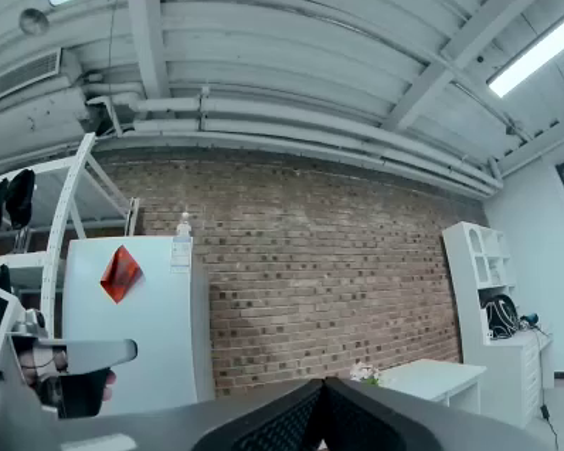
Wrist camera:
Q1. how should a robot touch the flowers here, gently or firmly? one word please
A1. gently

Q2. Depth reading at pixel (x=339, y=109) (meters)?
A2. 1.8 m

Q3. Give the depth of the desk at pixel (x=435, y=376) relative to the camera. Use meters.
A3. 0.8 m

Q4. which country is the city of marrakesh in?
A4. morocco

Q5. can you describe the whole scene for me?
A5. it's a room with a brick wall and a white ceiling with exposed pipes and beams. a pale fridge with a red diamond-shaped decoration stands on the left, and there's a white table and a tall white cabinet on the right. the black gripper tips show at the bottom edge.

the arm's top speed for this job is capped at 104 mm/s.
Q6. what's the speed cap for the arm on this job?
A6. 104 mm/s

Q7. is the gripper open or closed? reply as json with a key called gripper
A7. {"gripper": "closed"}

